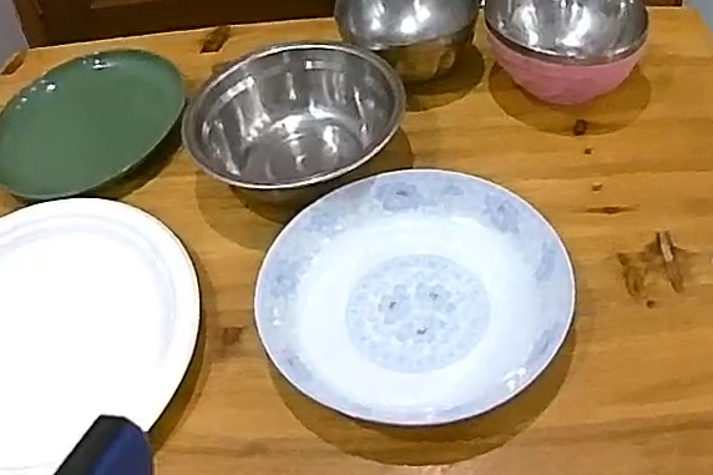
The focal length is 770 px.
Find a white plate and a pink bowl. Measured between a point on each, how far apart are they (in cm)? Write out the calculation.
White plate: at (65, 314), depth ≈ 44.9 cm
Pink bowl: at (542, 77), depth ≈ 52.7 cm
Offset across the image ≈ 35.3 cm
Depth offset = 52.7 − 44.9 = 7.8 cm
Distance = √(offset across the image² + depth offset²) = √(35.3² + 7.8²) = 36.2 cm
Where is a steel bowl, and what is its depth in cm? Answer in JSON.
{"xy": [418, 15], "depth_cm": 59.5}
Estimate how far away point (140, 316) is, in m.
0.447
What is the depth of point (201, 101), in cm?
51.3
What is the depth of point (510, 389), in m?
0.379
